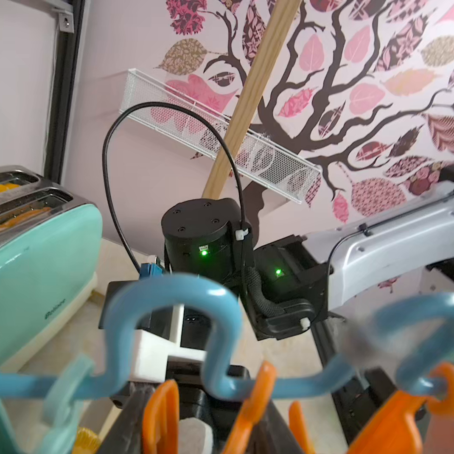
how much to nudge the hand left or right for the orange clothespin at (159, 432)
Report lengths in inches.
left by 0.4 inches
